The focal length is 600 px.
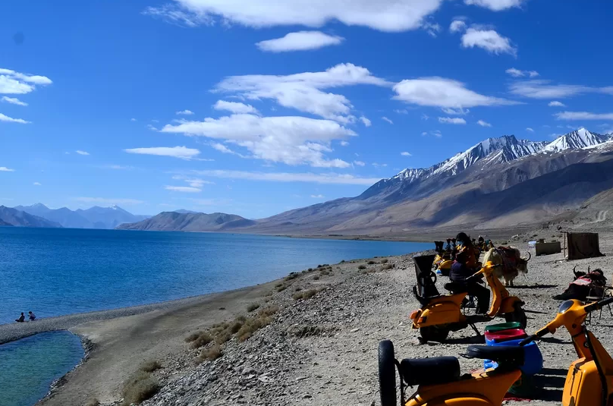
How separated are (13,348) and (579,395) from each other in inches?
1099

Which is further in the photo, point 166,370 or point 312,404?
point 166,370

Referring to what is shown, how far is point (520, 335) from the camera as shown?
22.8 ft

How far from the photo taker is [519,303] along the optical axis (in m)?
10.3

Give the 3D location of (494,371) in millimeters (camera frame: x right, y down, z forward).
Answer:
(1535, 1380, 4726)

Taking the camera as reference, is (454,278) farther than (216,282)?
No

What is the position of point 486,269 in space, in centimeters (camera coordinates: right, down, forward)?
(299, 111, 970)

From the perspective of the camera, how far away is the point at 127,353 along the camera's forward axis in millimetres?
24001

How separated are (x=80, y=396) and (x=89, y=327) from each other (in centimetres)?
1482

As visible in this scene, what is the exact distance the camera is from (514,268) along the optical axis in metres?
18.2

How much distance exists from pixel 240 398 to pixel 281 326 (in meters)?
8.19

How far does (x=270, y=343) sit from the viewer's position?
47.9 feet

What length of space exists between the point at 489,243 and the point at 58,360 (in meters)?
18.3

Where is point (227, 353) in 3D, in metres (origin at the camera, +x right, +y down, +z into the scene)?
(-2.11, 4.09, 16.45)

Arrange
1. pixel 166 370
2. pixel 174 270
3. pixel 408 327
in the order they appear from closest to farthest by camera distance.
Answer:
1. pixel 408 327
2. pixel 166 370
3. pixel 174 270

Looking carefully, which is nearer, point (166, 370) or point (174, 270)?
point (166, 370)

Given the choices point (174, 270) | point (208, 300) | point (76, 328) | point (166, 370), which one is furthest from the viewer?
point (174, 270)

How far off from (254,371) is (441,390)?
7.41 metres

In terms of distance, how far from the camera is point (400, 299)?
19114 mm

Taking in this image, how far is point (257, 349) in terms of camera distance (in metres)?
14.3

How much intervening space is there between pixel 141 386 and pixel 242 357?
2.73 meters

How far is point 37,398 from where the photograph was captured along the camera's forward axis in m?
19.1

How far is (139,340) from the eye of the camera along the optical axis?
87.7 ft
